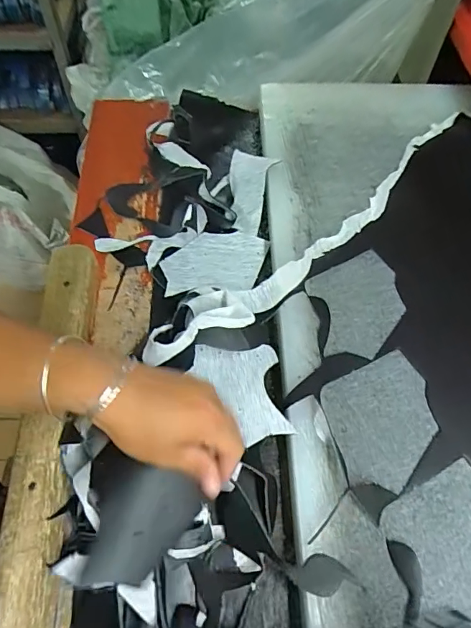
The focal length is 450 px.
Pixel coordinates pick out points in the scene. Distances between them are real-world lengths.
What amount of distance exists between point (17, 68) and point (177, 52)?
32.20 inches

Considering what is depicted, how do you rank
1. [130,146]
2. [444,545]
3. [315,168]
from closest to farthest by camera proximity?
[444,545] < [315,168] < [130,146]

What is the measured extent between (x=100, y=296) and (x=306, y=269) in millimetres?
228

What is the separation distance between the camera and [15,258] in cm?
129.8

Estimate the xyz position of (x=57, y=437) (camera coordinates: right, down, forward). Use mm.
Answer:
(-151, 104, 383)

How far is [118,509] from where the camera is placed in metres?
0.355

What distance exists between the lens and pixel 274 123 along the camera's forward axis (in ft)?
2.017

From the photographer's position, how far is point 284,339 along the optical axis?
46.2 centimetres

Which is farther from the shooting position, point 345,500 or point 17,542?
point 345,500

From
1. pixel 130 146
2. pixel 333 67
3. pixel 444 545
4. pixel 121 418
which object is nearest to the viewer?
pixel 121 418

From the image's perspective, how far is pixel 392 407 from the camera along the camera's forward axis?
0.426 metres

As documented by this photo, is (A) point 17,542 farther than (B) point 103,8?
No

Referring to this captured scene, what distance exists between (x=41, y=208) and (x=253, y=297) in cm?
113.6

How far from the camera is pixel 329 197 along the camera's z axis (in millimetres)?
556

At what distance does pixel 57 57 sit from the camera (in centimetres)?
112.8

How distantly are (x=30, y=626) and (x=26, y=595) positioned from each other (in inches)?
0.84

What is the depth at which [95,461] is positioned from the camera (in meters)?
0.364

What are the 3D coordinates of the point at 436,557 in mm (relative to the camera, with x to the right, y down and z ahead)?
(162, 196, 365)

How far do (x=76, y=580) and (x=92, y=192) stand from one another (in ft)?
2.483

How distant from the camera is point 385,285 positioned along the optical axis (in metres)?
0.491

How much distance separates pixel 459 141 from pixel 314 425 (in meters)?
0.428

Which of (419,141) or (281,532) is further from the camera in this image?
(419,141)

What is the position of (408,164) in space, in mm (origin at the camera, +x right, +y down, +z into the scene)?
(224, -194, 587)
